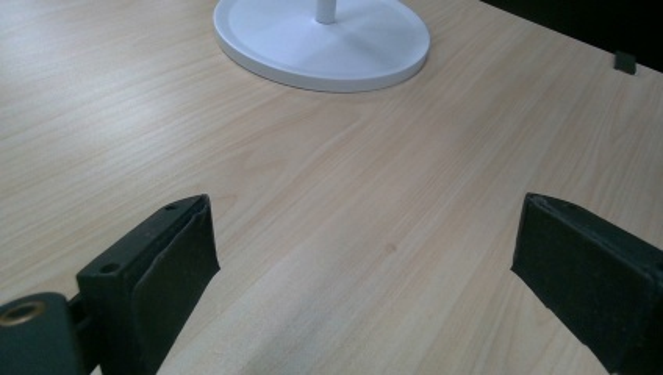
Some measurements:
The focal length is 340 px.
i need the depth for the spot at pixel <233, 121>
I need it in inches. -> Approx. 9.4 in.
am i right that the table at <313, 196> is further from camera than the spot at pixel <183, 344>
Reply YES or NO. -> YES.
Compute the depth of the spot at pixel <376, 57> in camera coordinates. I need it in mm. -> Approx. 294 mm.
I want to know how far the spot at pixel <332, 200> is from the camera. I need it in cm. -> Approx. 20.6 cm.
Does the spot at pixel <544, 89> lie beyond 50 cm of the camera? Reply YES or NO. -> NO.
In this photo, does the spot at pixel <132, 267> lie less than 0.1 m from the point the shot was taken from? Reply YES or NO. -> YES.
